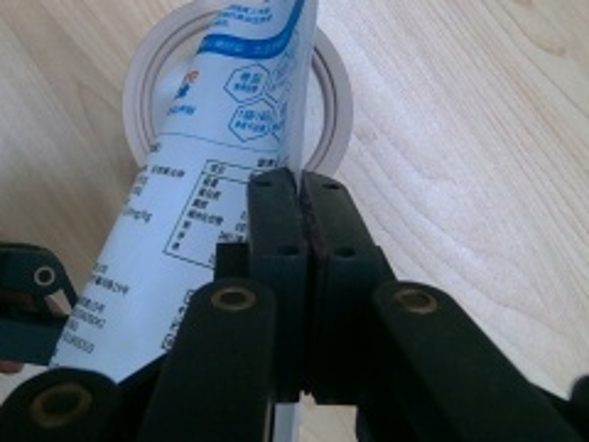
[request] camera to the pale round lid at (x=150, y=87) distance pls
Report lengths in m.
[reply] Maybe 0.173 metres.
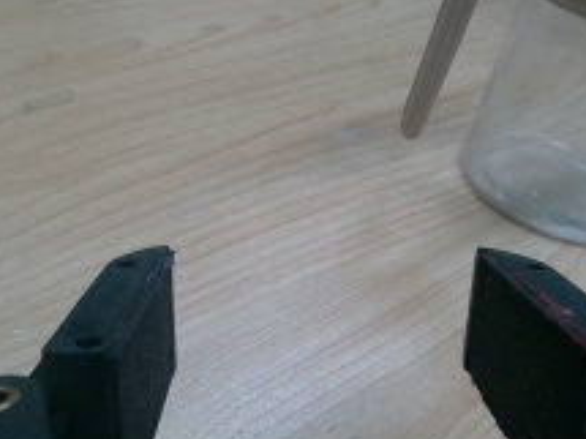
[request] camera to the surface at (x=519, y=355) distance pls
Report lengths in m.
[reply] Maybe 0.085 metres.
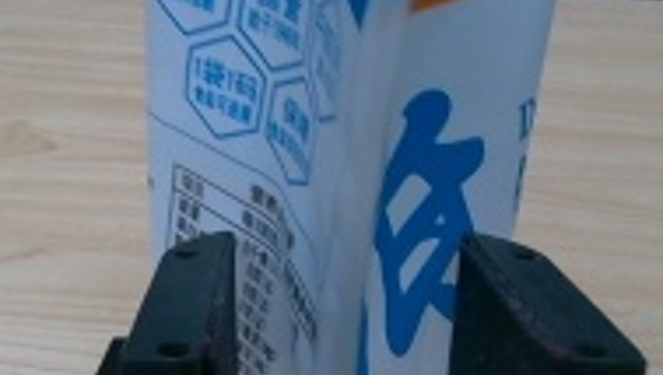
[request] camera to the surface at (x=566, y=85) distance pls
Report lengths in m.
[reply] Maybe 0.354 metres.
